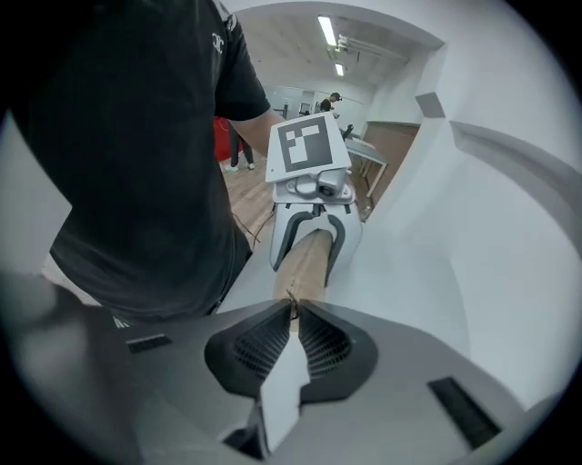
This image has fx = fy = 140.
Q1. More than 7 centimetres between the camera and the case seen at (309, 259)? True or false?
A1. True

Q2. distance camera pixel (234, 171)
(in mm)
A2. Pixel (234, 171) sits about 2426 millimetres away.

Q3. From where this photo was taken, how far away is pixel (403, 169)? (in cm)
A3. Depth: 109.6 centimetres.

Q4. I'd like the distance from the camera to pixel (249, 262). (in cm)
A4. Roughly 38.9 centimetres.

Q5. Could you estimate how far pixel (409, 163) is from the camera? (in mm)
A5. Its depth is about 983 millimetres.

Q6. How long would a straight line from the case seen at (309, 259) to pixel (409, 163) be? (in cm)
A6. I get 151.5 centimetres.

